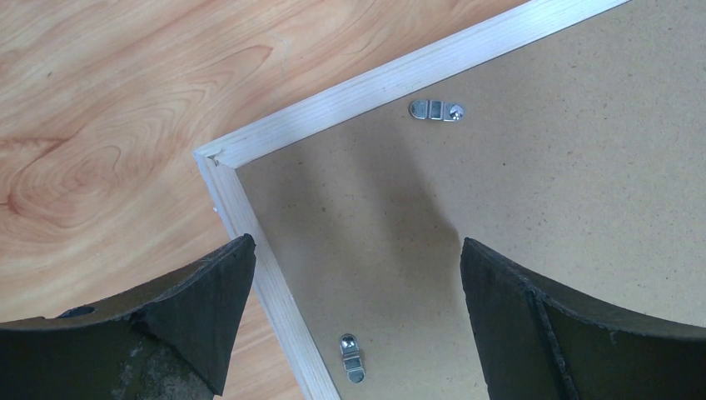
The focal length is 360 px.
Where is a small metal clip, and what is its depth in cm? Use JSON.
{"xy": [435, 110], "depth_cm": 15.4}
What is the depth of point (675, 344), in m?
0.049
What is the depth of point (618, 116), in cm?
16.1
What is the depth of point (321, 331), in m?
0.166
